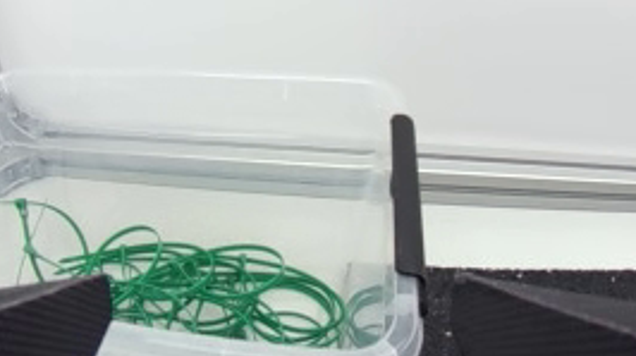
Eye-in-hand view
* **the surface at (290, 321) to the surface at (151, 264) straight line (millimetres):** 121
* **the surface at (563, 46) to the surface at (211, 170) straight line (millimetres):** 334
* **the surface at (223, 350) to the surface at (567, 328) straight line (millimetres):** 145
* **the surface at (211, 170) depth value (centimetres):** 49
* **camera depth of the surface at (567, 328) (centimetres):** 7
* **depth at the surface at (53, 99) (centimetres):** 35
